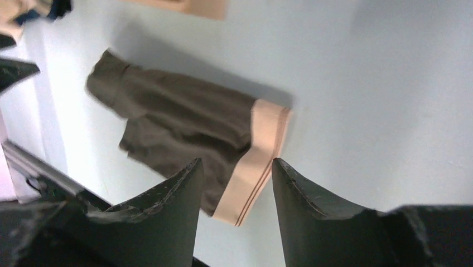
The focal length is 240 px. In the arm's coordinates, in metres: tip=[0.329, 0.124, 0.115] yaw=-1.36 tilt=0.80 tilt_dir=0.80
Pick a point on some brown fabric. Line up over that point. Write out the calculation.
Brown fabric: at (188, 115)
Going straight down, the gripper lands at: (284, 132)
Error right in the picture ≈ -0.106 m
Error up in the picture ≈ 0.009 m
Picture right, in the arm's axes = (cos(yaw), sin(yaw)) = (cos(-1.36), sin(-1.36)) = (0.209, -0.978)
Picture up, in the arm's axes = (-sin(yaw), cos(yaw)) = (0.978, 0.209)
Move = error right × picture right + error up × picture up = -0.106 × (0.209, -0.978) + 0.009 × (0.978, 0.209) = (-0.013, 0.106) m
New position = tip + move = (0.329, 0.124) + (-0.013, 0.106) = (0.316, 0.230) m
Length of the move = √((-0.013)² + 0.106²) = 0.107 m
Lined up before moving (within 0.02 m)? 0.107 ≥ 0.02, so no
